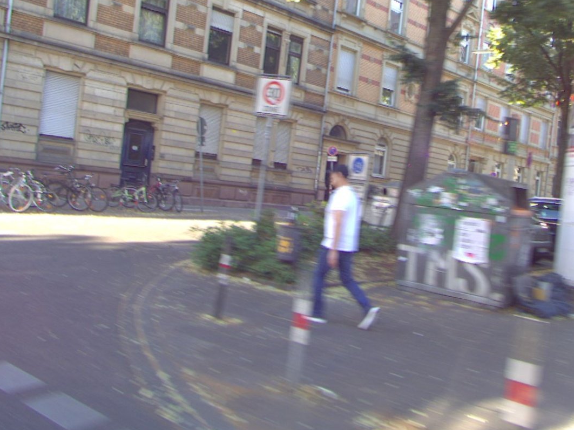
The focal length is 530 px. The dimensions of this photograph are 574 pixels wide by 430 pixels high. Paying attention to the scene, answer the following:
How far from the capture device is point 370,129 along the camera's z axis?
2679cm

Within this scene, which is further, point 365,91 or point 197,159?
point 365,91

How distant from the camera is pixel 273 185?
77.4 ft

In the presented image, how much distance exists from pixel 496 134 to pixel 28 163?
27651 millimetres

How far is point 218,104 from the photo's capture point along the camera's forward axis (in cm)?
2151

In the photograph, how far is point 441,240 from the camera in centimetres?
743

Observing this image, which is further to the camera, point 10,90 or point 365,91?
point 365,91

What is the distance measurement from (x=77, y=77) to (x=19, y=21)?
7.53 ft

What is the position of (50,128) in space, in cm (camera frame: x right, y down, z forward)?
(-769, -277, 1818)

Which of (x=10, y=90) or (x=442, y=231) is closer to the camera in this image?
(x=442, y=231)

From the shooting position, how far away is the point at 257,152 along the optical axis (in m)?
23.2

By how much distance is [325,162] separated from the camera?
25.2m

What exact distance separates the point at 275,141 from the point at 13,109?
10.1 m

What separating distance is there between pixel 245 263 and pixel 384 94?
72.2 feet

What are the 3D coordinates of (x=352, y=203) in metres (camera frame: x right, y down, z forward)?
(0.70, -0.12, 5.58)

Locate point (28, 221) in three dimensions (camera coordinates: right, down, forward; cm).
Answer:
(-553, 12, 1208)

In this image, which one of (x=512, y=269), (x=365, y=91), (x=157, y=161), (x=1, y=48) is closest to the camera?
(x=512, y=269)

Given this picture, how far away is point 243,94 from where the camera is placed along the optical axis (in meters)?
21.9

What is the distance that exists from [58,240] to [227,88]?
12674 millimetres

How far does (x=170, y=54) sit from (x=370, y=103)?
10777 mm

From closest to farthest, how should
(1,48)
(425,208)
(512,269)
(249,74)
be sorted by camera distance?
(512,269) < (425,208) < (1,48) < (249,74)

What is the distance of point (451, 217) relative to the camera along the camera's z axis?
7356 millimetres

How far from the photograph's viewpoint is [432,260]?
7529mm
